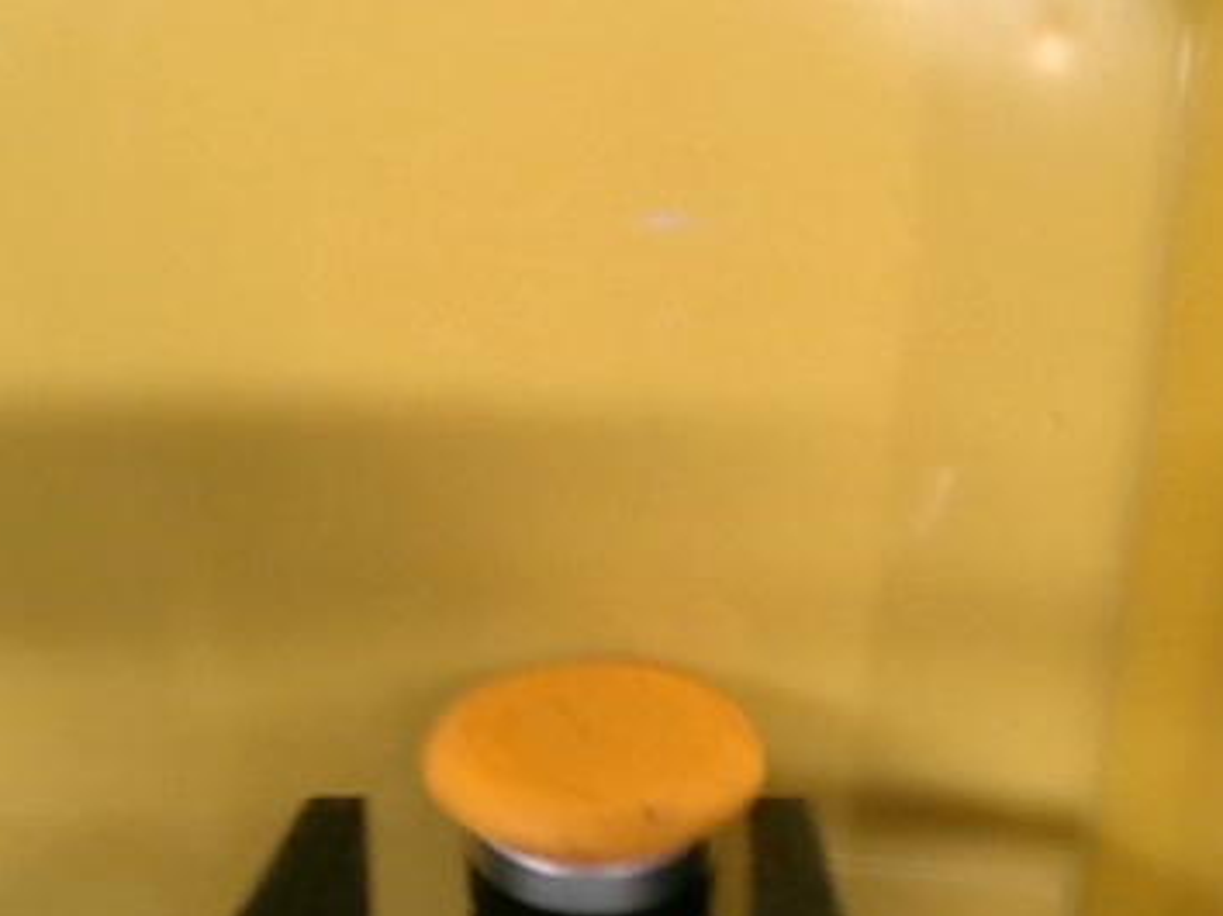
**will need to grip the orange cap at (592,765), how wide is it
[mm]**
It measures about 39 mm.

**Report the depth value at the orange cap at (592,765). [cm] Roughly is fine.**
Its depth is about 15 cm.

